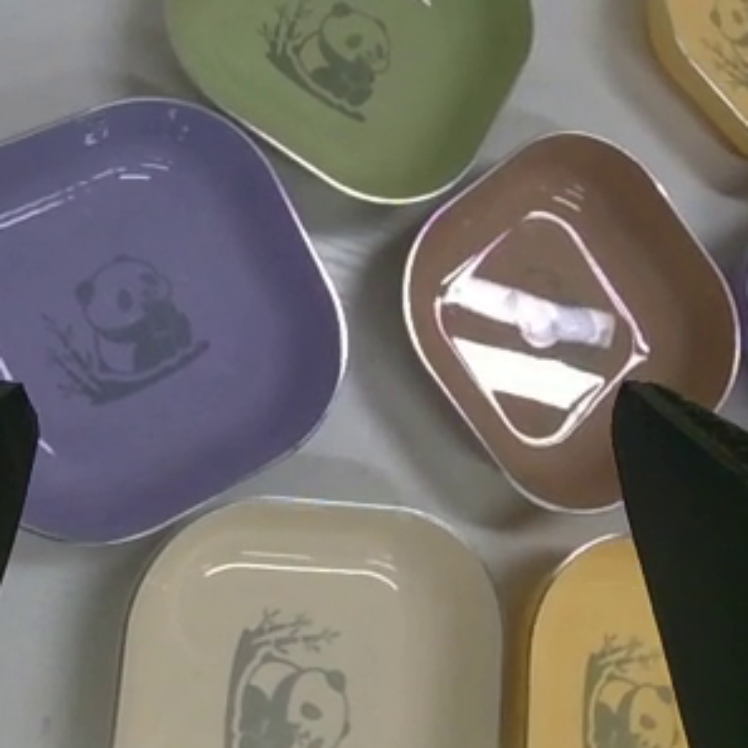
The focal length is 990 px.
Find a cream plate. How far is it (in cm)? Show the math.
Pixel: (308, 721)
Endpoints: (119, 693), (499, 693)
Apparent span = 499 - 119 = 380 px
Actual span ≈ 15.2 cm
Distance = focal length * actual span / apparent span = 990 * 15.2 / 380 = 39.6 cm
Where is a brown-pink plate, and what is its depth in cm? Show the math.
Pixel: (560, 283)
Endpoints: (458, 407), (691, 235)
Apparent span = sqrt((691 - 458)^2 + (407 - 235)^2) = 290 px
Actual span ≈ 13.4 cm
Distance = focal length * actual span / apparent span = 990 * 13.4 / 290 = 45.7 cm
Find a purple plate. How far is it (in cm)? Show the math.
Pixel: (112, 258)
Endpoints: (28, 134), (210, 499)
Apparent span = sqrt((210 - 28)^2 + (499 - 134)^2) = 408 px
Actual span ≈ 15.0 cm
Distance = focal length * actual span / apparent span = 990 * 15.0 / 408 = 36.4 cm
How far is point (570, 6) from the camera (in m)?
0.48
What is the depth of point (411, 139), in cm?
42.7
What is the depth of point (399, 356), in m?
0.41
